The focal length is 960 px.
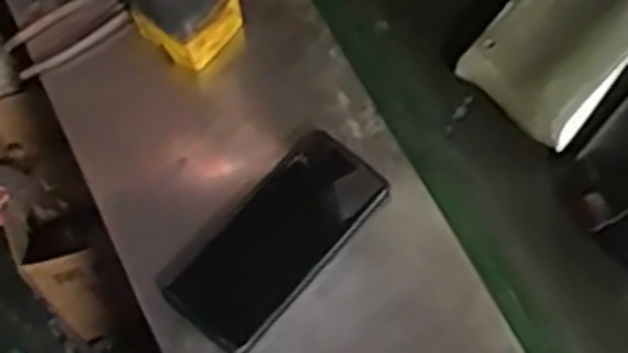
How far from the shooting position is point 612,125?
69.7cm

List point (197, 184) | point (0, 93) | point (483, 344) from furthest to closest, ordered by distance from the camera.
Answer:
point (0, 93) > point (197, 184) > point (483, 344)

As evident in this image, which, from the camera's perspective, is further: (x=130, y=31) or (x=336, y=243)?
(x=130, y=31)

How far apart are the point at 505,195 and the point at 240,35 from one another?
24.7cm

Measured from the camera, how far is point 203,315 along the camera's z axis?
674 millimetres

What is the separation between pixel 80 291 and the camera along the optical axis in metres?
1.31

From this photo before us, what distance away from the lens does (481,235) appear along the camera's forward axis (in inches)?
29.17

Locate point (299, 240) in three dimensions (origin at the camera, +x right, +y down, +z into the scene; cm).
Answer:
(-1.0, 4.5, 68.3)

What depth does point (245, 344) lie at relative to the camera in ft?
2.20

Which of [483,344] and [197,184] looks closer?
[483,344]

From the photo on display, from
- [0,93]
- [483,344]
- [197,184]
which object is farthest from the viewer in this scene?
[0,93]

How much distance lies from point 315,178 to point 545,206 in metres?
0.19

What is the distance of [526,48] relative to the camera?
0.74 m

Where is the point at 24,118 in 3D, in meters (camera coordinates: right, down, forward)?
(-0.394, -0.078, 1.352)

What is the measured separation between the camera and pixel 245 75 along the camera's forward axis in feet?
2.52

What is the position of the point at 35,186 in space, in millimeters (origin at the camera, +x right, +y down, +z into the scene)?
(-389, 14, 1386)

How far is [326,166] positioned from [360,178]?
0.083 feet

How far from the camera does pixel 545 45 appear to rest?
732mm

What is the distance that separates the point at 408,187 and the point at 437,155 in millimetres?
76

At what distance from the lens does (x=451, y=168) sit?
0.76 meters

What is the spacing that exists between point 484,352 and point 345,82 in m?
0.24

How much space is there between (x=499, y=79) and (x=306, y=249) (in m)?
0.21

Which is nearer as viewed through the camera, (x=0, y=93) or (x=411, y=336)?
(x=411, y=336)
